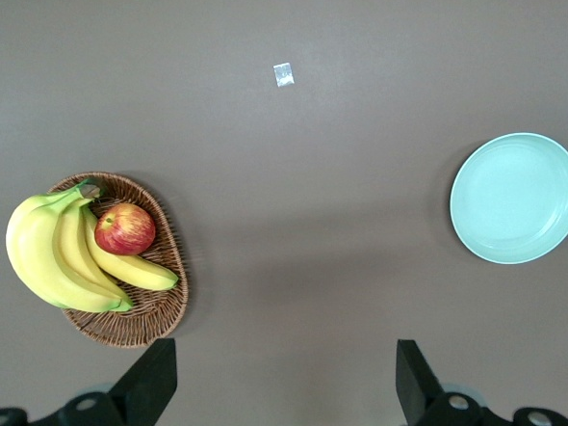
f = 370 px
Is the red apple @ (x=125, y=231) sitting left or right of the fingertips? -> left
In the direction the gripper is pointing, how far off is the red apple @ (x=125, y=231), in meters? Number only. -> 0.344
